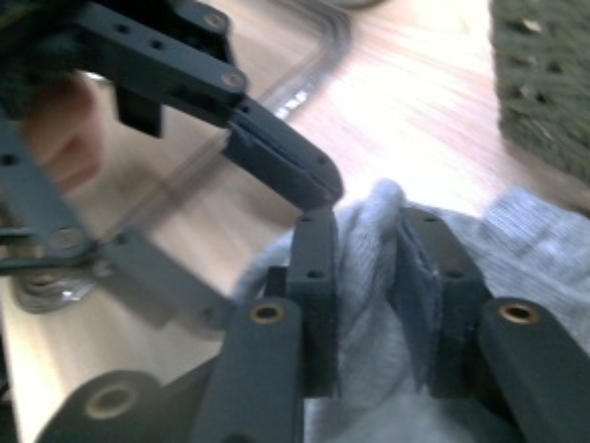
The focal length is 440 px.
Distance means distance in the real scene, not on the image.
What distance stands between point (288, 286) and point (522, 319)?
0.118 feet

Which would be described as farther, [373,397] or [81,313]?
[81,313]

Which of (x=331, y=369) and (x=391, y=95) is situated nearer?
(x=331, y=369)

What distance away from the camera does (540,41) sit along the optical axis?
101 millimetres

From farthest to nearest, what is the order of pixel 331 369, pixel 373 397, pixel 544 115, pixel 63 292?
pixel 63 292 → pixel 544 115 → pixel 373 397 → pixel 331 369

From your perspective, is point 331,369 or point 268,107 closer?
point 331,369

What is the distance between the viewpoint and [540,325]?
59 millimetres

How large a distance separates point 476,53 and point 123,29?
12.7cm

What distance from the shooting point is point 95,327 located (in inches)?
7.26

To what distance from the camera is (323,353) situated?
70mm

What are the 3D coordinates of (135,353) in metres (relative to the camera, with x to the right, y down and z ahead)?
(-0.059, 0.049, 0.168)

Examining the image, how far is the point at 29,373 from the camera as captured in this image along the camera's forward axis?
18.8cm

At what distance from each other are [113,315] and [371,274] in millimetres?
132

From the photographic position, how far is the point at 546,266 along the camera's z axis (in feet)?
0.277

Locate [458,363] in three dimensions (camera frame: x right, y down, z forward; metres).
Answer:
(0.027, 0.023, 0.070)

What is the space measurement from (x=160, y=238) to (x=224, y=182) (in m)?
0.037

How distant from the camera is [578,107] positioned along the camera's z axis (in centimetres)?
10.6

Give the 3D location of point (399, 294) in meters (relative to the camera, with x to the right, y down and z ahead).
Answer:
(0.021, 0.015, 0.088)

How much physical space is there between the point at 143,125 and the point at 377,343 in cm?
11.6

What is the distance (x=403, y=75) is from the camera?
17.8cm

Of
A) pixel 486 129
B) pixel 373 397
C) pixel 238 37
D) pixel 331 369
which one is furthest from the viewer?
pixel 238 37

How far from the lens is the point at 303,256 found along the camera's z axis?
0.255 ft

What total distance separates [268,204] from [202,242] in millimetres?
32
